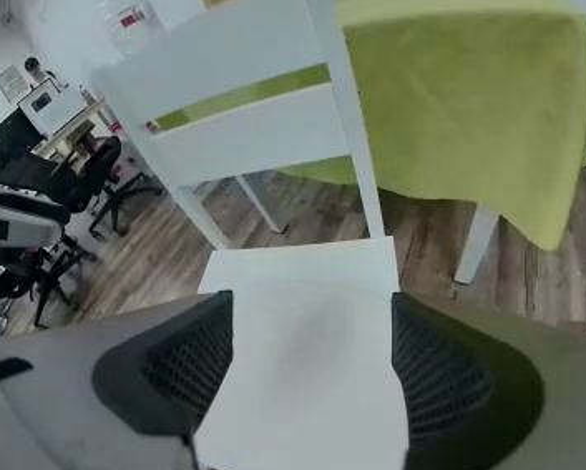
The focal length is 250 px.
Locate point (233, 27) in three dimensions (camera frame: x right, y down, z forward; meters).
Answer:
(-0.071, -0.223, 0.211)

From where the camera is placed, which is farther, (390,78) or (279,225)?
(279,225)

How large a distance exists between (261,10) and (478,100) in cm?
29.3

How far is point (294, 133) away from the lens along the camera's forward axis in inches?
12.23

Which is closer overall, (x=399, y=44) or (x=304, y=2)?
(x=304, y=2)

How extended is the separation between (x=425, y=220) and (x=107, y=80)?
1.029 metres

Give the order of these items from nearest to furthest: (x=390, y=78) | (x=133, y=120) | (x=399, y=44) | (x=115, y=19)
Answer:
(x=399, y=44) → (x=390, y=78) → (x=133, y=120) → (x=115, y=19)

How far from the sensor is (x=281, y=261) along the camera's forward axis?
1.635 feet

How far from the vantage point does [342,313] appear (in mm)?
387

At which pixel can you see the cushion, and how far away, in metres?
(306, 391), 0.339 metres

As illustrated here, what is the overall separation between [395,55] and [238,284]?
479 mm

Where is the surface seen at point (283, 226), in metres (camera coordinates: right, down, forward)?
(-0.045, -0.036, 1.125)

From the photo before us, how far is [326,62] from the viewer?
228mm

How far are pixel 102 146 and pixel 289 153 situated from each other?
6.323 ft

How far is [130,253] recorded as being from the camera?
149.8cm

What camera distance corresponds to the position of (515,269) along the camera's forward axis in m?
0.669

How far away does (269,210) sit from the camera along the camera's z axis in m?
1.029

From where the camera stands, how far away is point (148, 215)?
1.689 meters
